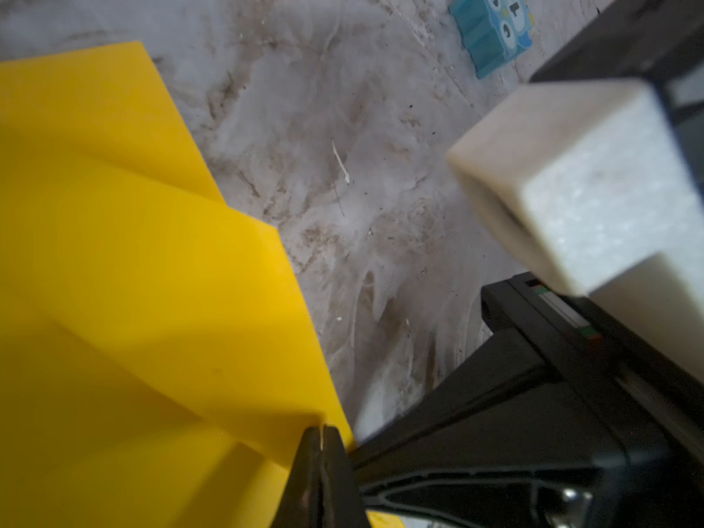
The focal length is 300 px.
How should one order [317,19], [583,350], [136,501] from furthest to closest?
[317,19]
[583,350]
[136,501]

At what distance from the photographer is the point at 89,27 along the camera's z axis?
84mm

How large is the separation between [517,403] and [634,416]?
25 mm

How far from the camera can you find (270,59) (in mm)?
120

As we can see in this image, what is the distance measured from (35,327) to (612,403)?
14.7 centimetres

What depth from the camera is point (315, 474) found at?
0.232 feet

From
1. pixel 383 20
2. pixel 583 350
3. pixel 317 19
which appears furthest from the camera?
pixel 383 20

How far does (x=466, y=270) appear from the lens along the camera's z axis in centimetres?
18.2

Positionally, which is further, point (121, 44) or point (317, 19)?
point (317, 19)

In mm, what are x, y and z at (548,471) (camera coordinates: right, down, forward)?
(51, 51, 81)

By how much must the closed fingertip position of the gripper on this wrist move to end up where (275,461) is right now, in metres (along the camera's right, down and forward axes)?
(-0.015, 0.005, 0.001)

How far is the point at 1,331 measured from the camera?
5.9 centimetres

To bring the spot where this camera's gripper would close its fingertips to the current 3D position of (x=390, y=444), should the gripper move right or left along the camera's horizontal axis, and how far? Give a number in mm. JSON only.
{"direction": "right", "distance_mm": 23}

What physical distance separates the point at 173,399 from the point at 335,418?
51 mm

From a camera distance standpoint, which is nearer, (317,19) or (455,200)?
(317,19)

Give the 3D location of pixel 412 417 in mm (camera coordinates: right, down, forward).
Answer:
(21, 50, 104)

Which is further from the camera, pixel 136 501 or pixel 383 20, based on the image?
pixel 383 20

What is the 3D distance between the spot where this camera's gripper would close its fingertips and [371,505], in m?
0.04

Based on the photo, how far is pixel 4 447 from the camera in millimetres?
58

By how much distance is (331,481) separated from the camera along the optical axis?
0.07 metres

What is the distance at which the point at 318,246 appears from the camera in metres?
0.12

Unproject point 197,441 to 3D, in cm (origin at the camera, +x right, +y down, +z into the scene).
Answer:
(-4.7, 5.0, 8.3)

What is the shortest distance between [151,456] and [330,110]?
0.14 metres

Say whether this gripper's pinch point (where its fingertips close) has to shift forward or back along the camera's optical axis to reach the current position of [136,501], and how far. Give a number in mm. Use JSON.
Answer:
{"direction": "back", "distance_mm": 18}

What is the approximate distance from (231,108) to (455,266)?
13.5 centimetres

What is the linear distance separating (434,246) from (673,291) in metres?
0.11

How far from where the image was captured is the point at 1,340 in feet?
0.19
